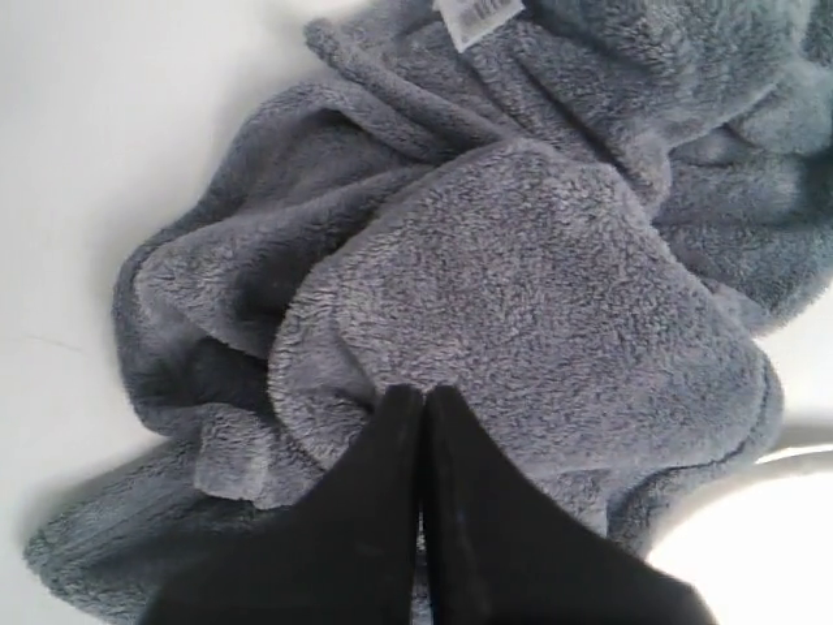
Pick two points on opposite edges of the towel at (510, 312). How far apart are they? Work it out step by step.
True size ≈ 28.9 cm
Endpoints: (112, 312), (797, 312)
Apparent size = 797 - 112 = 685 px
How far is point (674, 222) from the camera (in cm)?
28.9
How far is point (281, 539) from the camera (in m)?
0.066
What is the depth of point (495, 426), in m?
0.204
